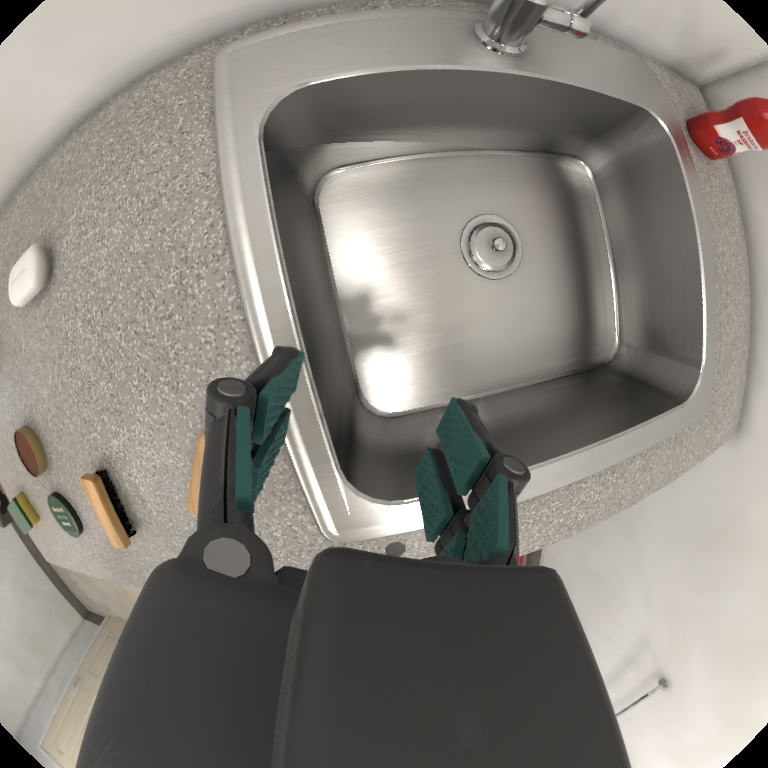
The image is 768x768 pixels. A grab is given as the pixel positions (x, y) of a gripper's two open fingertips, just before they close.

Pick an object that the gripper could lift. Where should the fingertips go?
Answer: [[44, 233], [49, 295]]

